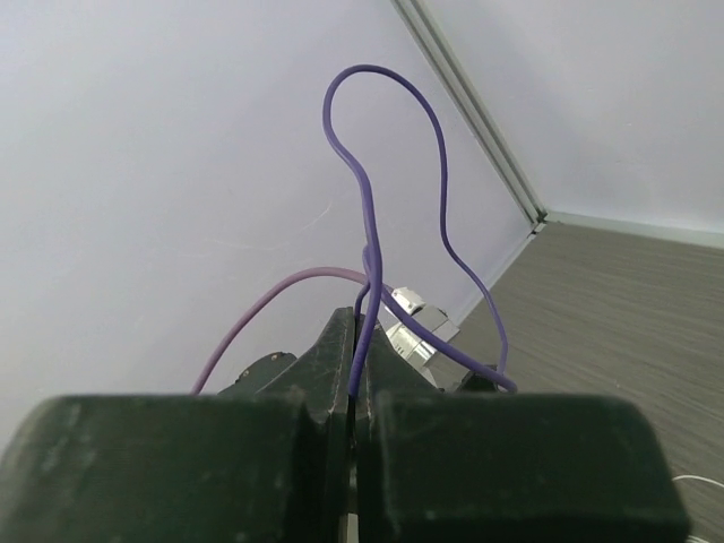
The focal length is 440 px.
Question: For this photo, is the spot at (623, 428) or the spot at (270, 344) closer to the camera? Reply in plain English.
Answer: Between the spot at (270, 344) and the spot at (623, 428), the nearer to the camera turns out to be the spot at (623, 428).

Question: Straight-line distance, the spot at (604, 313) to the spot at (509, 317)? Reply in plain English.
Answer: From the spot at (604, 313) to the spot at (509, 317) it is 143 mm.

Question: need distance the spot at (533, 344) to the spot at (201, 389)
Reply in plain English.
Answer: A string stretched from the spot at (533, 344) to the spot at (201, 389) would measure 500 mm.

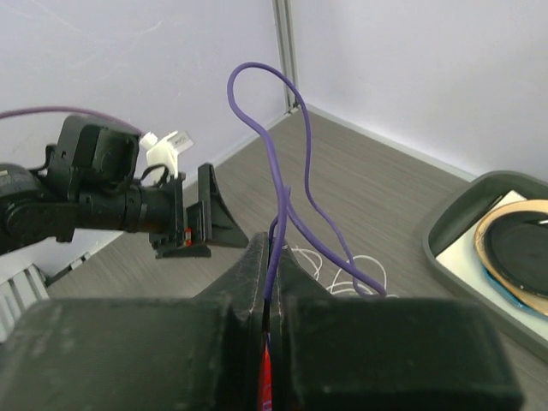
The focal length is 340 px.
Question: For this photo, is the spot at (348, 90) or the spot at (312, 362) closer to the camera? Reply in plain English.
Answer: Between the spot at (312, 362) and the spot at (348, 90), the nearer to the camera turns out to be the spot at (312, 362).

Question: Straight-line distance, the spot at (47, 137) to the spot at (312, 362)? Reply in plain English.
Answer: From the spot at (47, 137) to the spot at (312, 362) it is 677 mm.

Question: need distance the spot at (314, 175) to the spot at (348, 90)
Reply in plain English.
Answer: A string stretched from the spot at (314, 175) to the spot at (348, 90) would measure 230 mm.

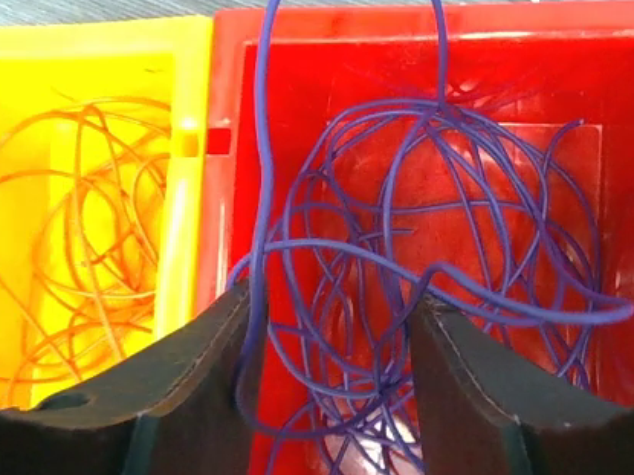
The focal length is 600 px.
Question: For this photo, is the spot at (414, 147) or the spot at (52, 290) closer to the camera? Reply in plain English.
Answer: Between the spot at (52, 290) and the spot at (414, 147), the nearer to the camera turns out to be the spot at (414, 147).

Question: Straight-line distance, the spot at (391, 14) to the spot at (573, 200)? Reply in plain English.
Answer: From the spot at (391, 14) to the spot at (573, 200) it is 96 mm.

Question: need distance the spot at (304, 431) to the spot at (52, 290)
Reply in plain English.
Answer: A string stretched from the spot at (304, 431) to the spot at (52, 290) would measure 122 mm.

